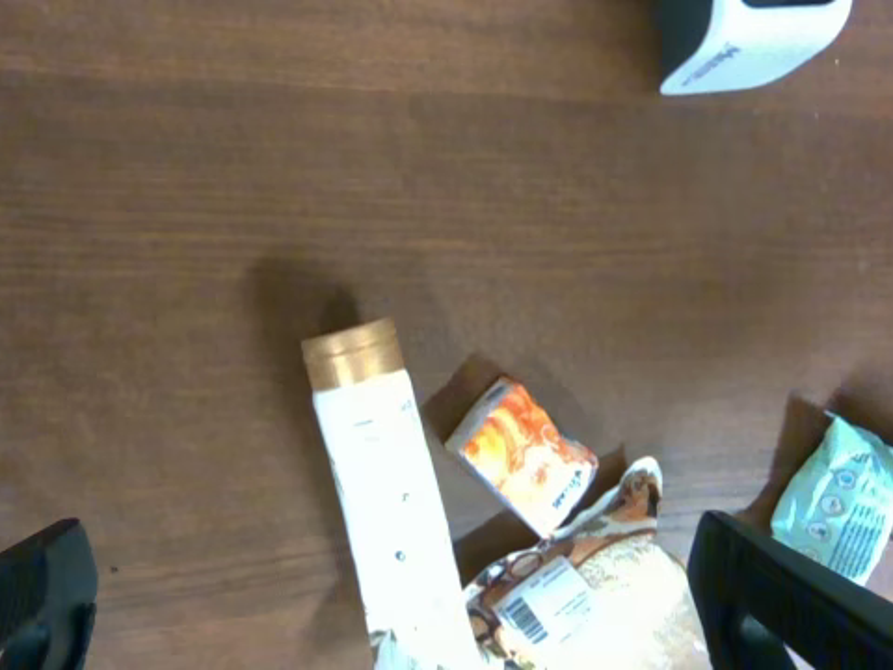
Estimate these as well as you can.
Question: Which one is physically bigger: the gold cap, or the small orange packet?
Answer: small orange packet

Question: Checking: how far is the white scanner from my camera right now in metres? Digits only.
Answer: 0.317

Question: Check whether the width of the small orange packet is under 0.1 metres. Write 1 for yes and 0 for no.
Answer: 1

Question: How wide does the gold cap measure in metres? Digits only.
Answer: 0.025

Question: closer one? the gold cap / the small orange packet
Answer: gold cap

